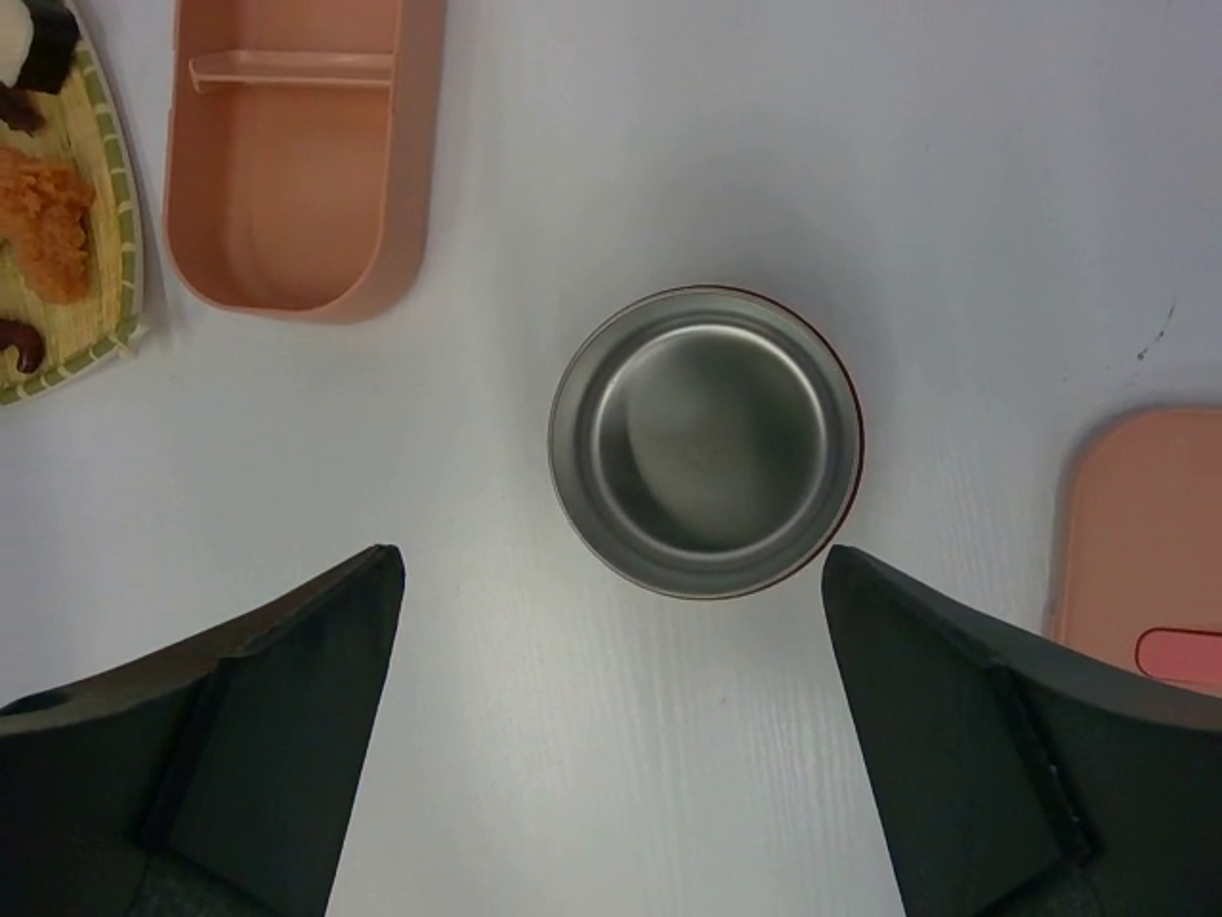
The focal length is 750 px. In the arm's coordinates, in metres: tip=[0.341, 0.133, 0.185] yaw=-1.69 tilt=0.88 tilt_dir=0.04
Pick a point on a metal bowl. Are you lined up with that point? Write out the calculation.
Metal bowl: at (707, 444)
Where the gripper would land if lowered vertically: (694, 511)
Offset right in the picture ≈ 0.006 m
Offset up in the picture ≈ 0.028 m
Picture right, in the arm's axes = (cos(yaw), sin(yaw)) = (cos(-1.69), sin(-1.69)) = (-0.119, -0.993)
Picture up, in the arm's axes = (-sin(yaw), cos(yaw)) = (0.993, -0.119)
Move = offset right × picture right + offset up × picture up = 0.006 × (-0.119, -0.993) + 0.028 × (0.993, -0.119) = (0.027, -0.009) m
Target = tip + move = (0.341, 0.133) + (0.027, -0.009) = (0.368, 0.124) m
Distance to move = √(0.027² + (-0.009)²) = 0.028 m
Lined up (within 0.02 m)? 0.028 ≥ 0.02, so no
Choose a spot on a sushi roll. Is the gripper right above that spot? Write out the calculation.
Sushi roll: at (41, 62)
Where the gripper would land if lowered vertically: (694, 511)
Offset right in the picture ≈ -0.293 m
Offset up in the picture ≈ 0.207 m
Picture right, in the arm's axes = (cos(yaw), sin(yaw)) = (cos(-1.69), sin(-1.69)) = (-0.119, -0.993)
Picture up, in the arm's axes = (-sin(yaw), cos(yaw)) = (0.993, -0.119)
Move = offset right × picture right + offset up × picture up = -0.293 × (-0.119, -0.993) + 0.207 × (0.993, -0.119) = (0.240, 0.266) m
Target = tip + move = (0.341, 0.133) + (0.240, 0.266) = (0.581, 0.399) m
Distance to move = √(0.240² + 0.266²) = 0.358 m
Lined up (within 0.02 m)? 0.358 ≥ 0.02, so no
